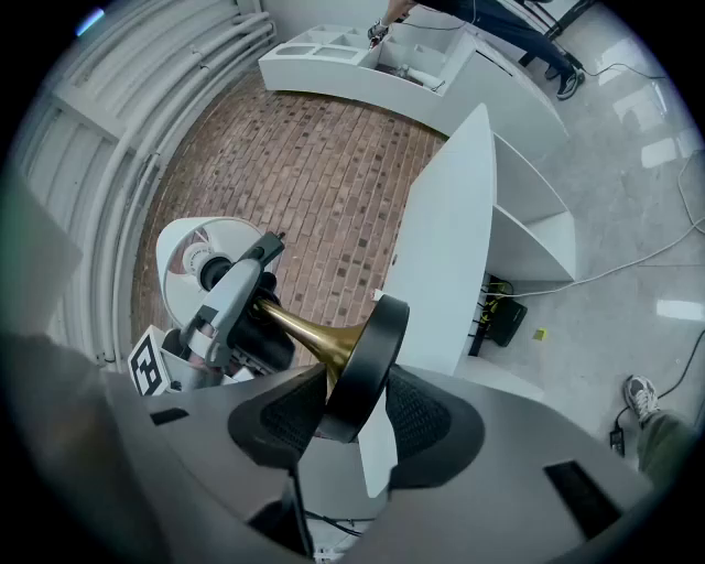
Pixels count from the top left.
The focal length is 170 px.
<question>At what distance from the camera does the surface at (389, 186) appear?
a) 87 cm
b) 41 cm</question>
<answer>a</answer>
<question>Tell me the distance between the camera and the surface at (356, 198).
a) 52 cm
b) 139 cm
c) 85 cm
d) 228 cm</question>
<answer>c</answer>
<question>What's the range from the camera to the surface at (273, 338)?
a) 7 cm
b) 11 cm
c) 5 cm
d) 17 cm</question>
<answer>d</answer>
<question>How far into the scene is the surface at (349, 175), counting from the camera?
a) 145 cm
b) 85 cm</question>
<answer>b</answer>
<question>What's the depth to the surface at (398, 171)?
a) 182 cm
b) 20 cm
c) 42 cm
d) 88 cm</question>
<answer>d</answer>
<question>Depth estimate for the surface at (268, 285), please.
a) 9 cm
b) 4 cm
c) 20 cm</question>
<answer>c</answer>
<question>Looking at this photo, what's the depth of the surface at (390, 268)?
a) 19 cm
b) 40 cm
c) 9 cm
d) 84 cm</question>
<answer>d</answer>
